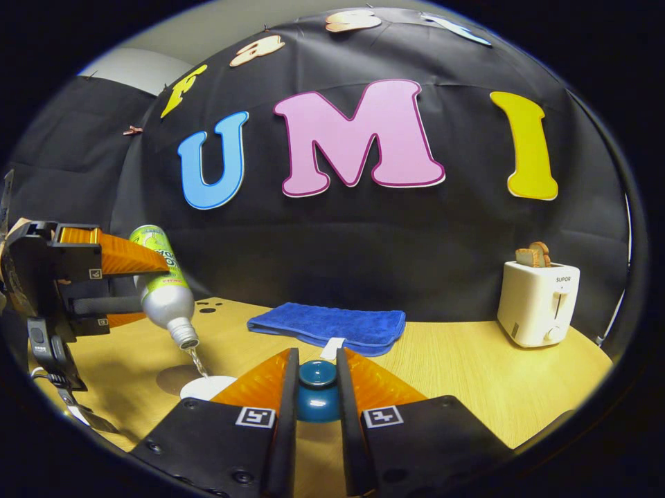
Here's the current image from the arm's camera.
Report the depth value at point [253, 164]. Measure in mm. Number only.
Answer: 519
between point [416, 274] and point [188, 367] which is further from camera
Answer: point [416, 274]
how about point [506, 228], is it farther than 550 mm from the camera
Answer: no
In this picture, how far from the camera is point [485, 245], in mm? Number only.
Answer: 391
